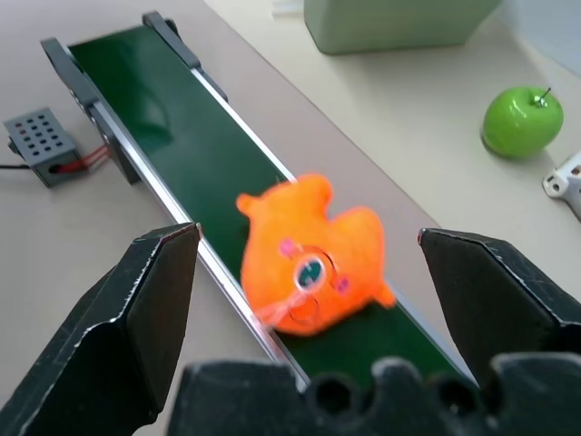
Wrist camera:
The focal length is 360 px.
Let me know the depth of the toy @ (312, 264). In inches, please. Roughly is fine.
It's about 8 inches away.
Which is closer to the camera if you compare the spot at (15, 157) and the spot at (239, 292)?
It's the spot at (239, 292).
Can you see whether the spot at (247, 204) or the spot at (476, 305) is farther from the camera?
the spot at (247, 204)
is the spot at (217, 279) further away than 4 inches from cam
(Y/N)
Y.
